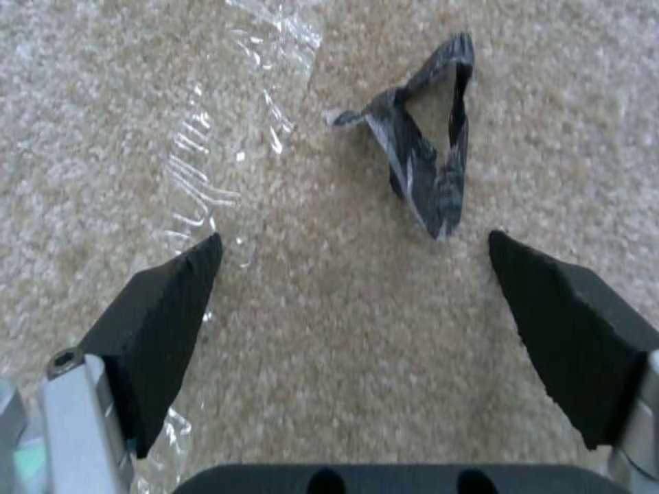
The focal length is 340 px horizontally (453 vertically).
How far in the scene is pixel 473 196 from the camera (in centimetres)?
13.1

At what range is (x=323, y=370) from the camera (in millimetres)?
124

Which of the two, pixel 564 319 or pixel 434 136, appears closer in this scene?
pixel 564 319

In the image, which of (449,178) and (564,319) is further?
(449,178)

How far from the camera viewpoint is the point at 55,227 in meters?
0.135

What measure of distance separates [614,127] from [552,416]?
0.293 ft

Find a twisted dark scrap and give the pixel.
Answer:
(430, 172)

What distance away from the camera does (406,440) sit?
4.69 inches

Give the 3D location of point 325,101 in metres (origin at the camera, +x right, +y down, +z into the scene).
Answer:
(-0.002, -0.045, 0.139)

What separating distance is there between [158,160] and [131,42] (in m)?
0.044

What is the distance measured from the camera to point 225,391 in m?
0.124

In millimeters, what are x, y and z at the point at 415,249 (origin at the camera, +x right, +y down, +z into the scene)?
(33, 0, 129)

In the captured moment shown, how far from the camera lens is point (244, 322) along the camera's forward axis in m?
0.128

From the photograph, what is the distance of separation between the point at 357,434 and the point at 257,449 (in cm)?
3.6

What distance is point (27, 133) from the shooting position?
0.458ft

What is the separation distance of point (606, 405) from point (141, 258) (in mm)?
151

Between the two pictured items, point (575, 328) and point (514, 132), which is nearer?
point (575, 328)

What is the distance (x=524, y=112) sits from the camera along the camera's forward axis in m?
0.135
